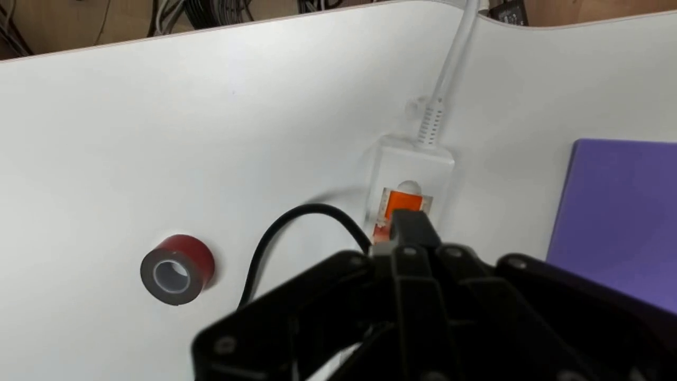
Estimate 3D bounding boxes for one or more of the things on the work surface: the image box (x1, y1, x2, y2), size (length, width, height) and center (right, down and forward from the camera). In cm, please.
- red tape roll: [140, 234, 215, 305]; [5.2, 4.9, 2.6]; [-12.8, 6.2, 31.7] cm

